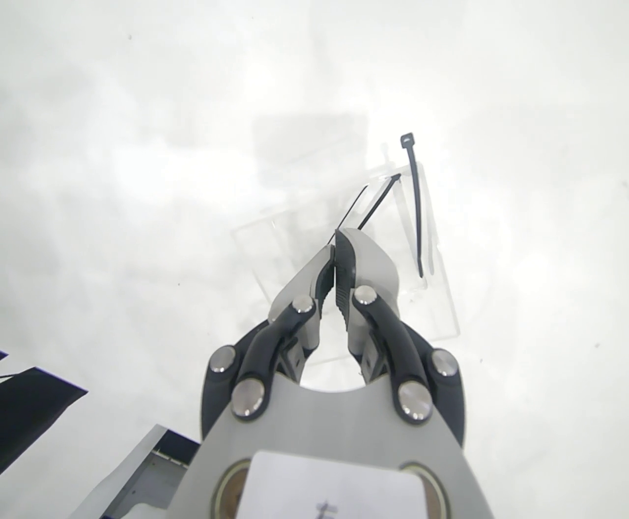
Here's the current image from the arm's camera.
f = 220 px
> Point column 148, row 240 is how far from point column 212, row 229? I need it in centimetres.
5 cm
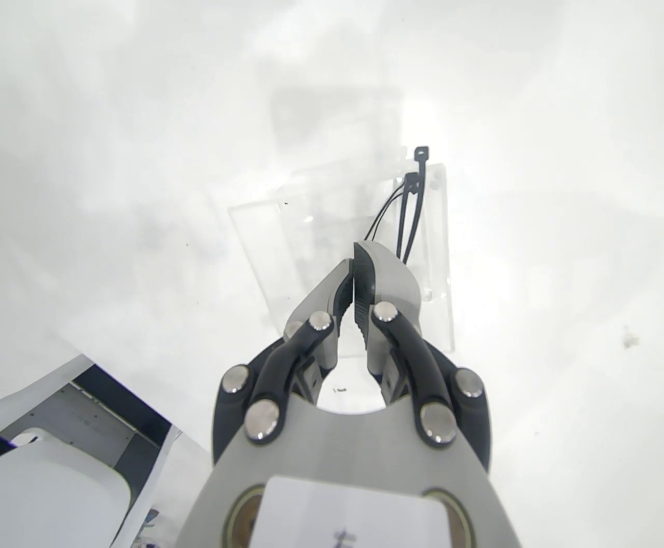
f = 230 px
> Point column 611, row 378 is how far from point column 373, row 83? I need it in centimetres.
25 cm
